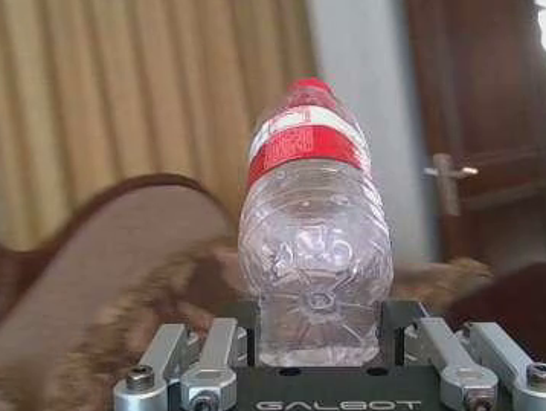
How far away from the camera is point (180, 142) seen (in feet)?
8.61

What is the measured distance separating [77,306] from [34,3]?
124.2cm

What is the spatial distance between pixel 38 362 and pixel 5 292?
8.56 inches

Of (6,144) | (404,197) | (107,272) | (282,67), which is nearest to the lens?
(107,272)

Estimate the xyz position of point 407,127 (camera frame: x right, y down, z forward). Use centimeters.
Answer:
(53.8, -31.1, 237.2)

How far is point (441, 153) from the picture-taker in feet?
7.53

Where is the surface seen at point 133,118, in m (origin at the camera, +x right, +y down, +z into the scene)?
(-0.579, -0.363, 2.501)

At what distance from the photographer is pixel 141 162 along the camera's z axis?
2514 millimetres

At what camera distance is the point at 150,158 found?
2.54 metres

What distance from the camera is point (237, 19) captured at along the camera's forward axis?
2904 millimetres

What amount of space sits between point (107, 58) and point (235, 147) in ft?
2.36

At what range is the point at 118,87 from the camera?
2461 mm

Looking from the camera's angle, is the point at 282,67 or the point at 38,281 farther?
the point at 282,67

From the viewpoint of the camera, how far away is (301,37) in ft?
10.38

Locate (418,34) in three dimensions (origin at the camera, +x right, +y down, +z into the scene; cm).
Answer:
(55.8, -65.5, 225.8)

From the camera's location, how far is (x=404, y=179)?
2.42 metres

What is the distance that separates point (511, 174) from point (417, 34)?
0.74m

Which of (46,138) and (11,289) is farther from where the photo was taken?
(46,138)

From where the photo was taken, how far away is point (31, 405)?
1421 mm

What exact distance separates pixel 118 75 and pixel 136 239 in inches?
37.68

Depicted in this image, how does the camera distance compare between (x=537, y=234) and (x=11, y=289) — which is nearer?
(x=11, y=289)

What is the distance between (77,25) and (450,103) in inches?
59.23

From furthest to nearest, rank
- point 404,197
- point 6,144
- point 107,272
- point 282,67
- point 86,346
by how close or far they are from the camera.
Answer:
point 282,67 > point 404,197 > point 6,144 > point 107,272 > point 86,346
